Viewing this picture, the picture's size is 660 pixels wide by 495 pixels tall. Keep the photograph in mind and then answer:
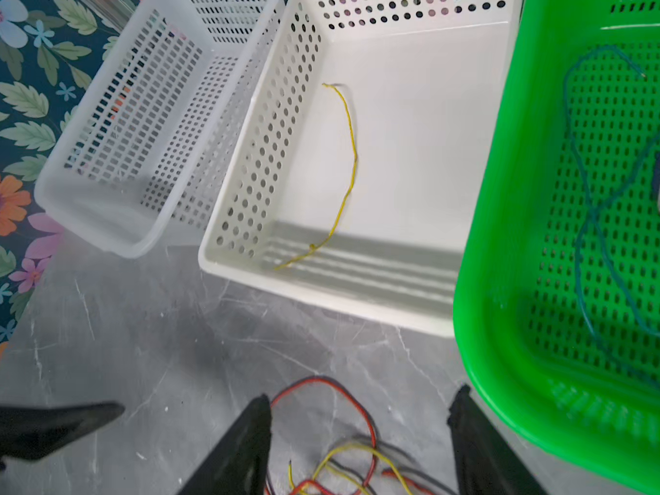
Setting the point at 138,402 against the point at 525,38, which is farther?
the point at 138,402

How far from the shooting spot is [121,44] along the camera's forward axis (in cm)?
46.6

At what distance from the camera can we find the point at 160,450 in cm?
38.6

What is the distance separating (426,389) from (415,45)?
0.36 meters

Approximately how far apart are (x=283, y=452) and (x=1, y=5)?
2.415ft

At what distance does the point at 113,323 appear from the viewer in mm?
478

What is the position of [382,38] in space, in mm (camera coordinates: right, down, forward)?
(69, -254, 406)

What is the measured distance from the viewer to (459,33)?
14.10 inches

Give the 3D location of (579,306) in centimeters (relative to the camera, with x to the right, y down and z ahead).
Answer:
(19.5, 4.3, 24.4)

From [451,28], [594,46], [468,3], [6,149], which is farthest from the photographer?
[6,149]

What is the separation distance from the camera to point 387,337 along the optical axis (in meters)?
0.31

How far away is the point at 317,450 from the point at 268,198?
244 millimetres

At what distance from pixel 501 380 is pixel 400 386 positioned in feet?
0.41

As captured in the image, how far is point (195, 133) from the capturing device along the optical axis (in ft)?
1.68

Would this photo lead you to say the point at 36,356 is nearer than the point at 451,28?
No

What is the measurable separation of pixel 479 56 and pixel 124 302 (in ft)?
1.77

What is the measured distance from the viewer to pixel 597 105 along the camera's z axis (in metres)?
0.27

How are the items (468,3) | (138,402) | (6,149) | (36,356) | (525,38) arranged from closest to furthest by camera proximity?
(525,38), (468,3), (138,402), (36,356), (6,149)

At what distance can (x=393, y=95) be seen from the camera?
37.5cm

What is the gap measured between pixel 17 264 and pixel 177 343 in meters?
0.43

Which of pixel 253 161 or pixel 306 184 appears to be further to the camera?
pixel 306 184

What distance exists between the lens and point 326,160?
0.39 metres

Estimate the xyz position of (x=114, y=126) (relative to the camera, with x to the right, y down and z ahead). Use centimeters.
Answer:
(-30.9, -16.5, 48.5)
